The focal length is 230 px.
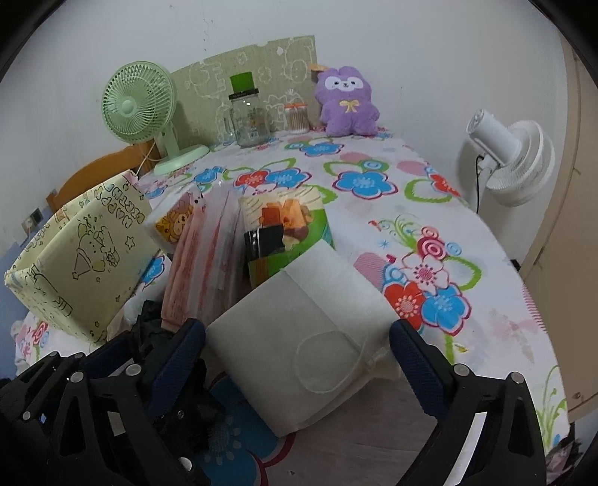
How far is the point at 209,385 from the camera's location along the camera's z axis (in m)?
0.118

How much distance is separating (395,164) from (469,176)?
0.564 meters

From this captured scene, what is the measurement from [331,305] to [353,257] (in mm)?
81

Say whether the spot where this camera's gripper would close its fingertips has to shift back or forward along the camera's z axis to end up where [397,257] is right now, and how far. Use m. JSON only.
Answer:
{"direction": "forward", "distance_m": 0.043}

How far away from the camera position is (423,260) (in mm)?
165

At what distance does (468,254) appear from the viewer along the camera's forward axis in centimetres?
16.0

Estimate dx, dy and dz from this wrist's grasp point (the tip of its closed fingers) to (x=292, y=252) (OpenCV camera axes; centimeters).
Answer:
(-0.4, -3.9, 0.2)

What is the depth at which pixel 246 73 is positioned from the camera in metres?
0.389

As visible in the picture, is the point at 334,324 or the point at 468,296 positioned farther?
the point at 468,296

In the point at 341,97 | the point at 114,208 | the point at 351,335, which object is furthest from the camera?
the point at 341,97

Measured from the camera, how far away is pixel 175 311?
11.4 cm

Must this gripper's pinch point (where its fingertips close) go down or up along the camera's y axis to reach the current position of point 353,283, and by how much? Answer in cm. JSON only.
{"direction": "up", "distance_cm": 2.3}

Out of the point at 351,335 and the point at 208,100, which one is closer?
the point at 351,335

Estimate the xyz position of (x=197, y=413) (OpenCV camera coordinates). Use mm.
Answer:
(-50, 79, 88)

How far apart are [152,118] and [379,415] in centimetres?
61.3

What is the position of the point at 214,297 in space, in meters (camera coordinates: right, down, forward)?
(-0.047, 0.023, 0.126)

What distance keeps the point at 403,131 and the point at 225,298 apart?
2.234ft

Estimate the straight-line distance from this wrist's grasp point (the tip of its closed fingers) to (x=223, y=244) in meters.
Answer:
0.064

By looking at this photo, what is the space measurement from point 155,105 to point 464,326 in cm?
61.7

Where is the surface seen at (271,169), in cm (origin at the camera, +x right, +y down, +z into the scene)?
(-4.1, -14.1, 35.4)

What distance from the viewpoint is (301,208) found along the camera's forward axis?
140mm

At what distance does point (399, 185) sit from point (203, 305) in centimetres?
25.4

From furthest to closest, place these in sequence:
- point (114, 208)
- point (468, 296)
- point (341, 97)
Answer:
1. point (341, 97)
2. point (114, 208)
3. point (468, 296)

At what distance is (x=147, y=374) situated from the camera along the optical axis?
0.064 metres

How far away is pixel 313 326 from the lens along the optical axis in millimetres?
103

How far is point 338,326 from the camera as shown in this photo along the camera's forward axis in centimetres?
10.2
